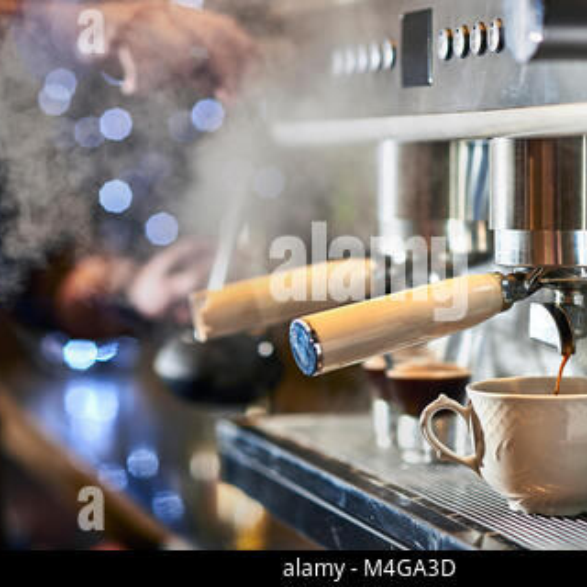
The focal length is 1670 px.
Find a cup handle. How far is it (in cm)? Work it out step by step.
Pixel: (443, 446)
Edges: (433, 402), (476, 472)
Apparent span = sqrt((476 - 433)^2 + (472 - 402)^2) = 82 px
Actual span: about 4.1 cm
Depth = focal length * actual span / apparent span = 1670 * 4.1 / 82 = 83.5 cm
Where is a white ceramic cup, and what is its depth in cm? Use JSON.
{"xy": [547, 439], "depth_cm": 80.3}
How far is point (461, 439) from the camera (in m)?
0.96
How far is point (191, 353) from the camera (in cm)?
114.4
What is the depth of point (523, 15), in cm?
75.4
